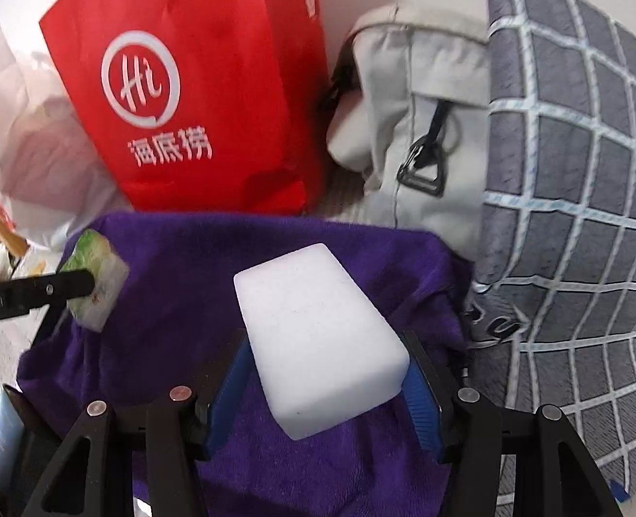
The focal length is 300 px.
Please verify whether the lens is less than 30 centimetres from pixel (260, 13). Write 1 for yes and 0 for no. 1
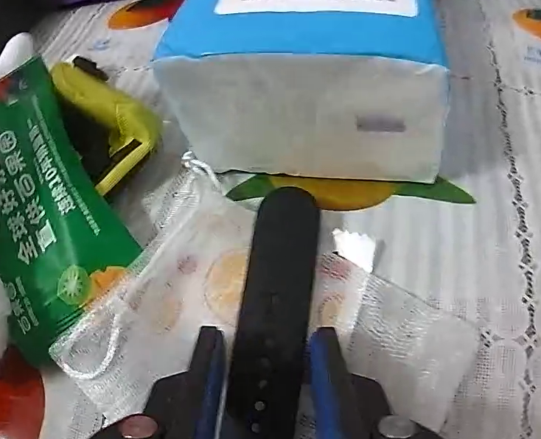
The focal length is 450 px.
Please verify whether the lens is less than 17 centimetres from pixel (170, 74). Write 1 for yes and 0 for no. 1
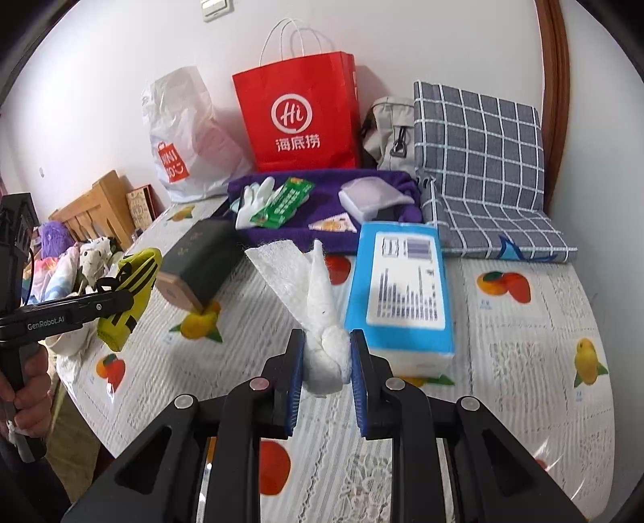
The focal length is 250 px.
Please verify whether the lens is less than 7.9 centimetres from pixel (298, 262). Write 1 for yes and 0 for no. 0
